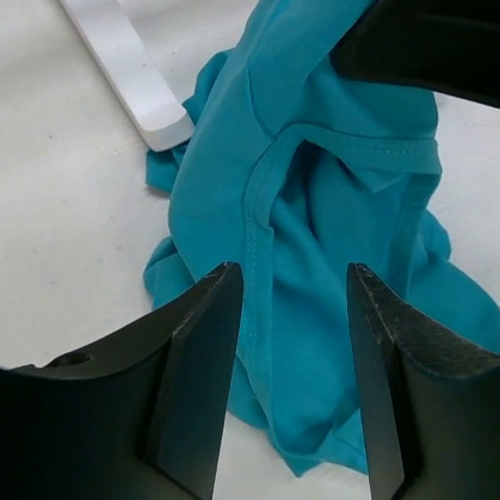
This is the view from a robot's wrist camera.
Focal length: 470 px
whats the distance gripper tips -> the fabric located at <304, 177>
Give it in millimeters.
92 mm.
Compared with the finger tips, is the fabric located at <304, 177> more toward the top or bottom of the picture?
Top.
